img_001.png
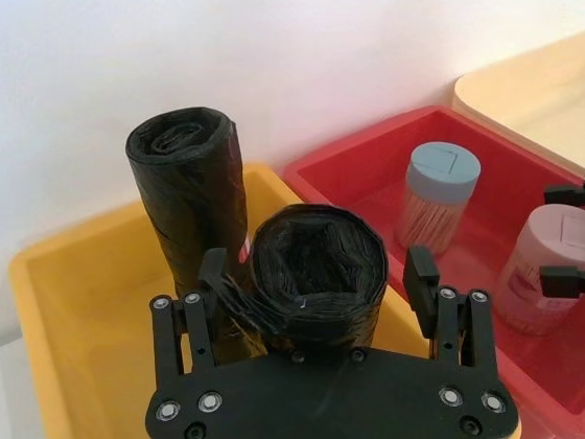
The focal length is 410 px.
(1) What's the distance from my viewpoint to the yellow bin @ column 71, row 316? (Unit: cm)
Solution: ~27.6 cm
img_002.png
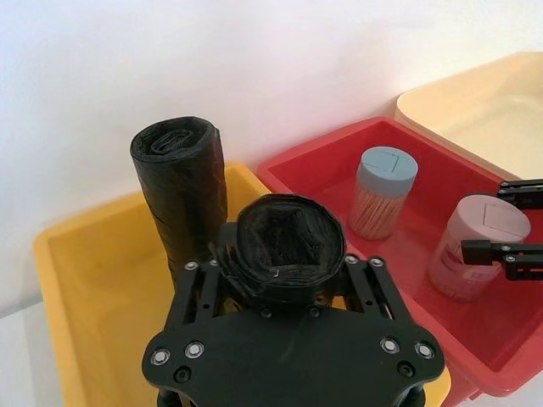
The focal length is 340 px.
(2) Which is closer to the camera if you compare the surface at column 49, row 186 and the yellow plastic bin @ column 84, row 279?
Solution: the surface at column 49, row 186
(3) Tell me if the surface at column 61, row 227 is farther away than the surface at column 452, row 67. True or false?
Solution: false
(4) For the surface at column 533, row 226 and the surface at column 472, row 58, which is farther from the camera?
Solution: the surface at column 472, row 58
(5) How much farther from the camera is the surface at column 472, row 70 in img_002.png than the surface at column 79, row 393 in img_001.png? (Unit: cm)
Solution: 27.8 cm
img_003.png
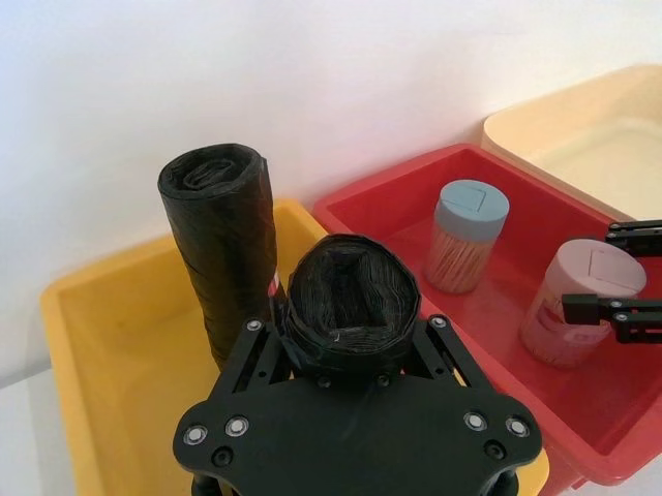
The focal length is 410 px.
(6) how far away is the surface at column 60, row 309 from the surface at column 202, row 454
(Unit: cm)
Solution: ~19.3 cm
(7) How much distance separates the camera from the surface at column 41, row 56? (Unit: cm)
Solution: ~18.2 cm
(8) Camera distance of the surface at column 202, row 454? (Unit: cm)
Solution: ~10.3 cm
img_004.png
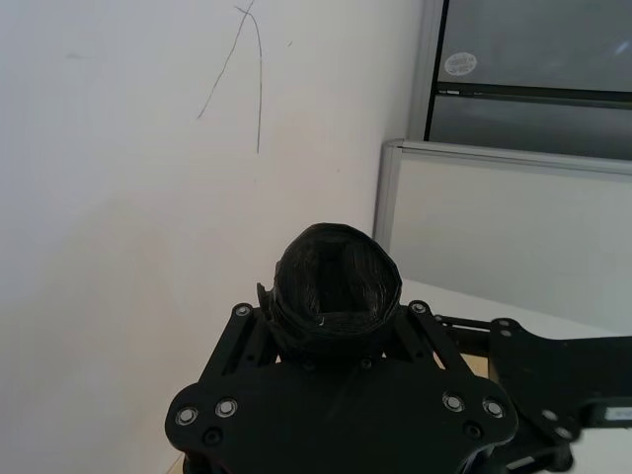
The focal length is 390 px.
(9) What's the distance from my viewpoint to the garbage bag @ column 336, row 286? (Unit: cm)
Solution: ~14.5 cm
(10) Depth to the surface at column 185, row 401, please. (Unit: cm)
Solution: ~11.6 cm
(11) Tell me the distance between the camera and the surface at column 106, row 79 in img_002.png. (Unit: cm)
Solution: ~21.3 cm
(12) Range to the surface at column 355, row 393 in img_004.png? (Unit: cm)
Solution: ~11.9 cm
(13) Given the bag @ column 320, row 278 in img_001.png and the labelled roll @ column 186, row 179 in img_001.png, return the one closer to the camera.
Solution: the bag
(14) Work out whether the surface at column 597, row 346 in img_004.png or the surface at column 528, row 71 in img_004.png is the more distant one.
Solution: the surface at column 528, row 71 in img_004.png
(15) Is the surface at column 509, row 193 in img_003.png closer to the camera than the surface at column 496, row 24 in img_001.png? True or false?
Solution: true
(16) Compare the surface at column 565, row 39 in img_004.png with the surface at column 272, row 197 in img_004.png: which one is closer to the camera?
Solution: the surface at column 272, row 197 in img_004.png
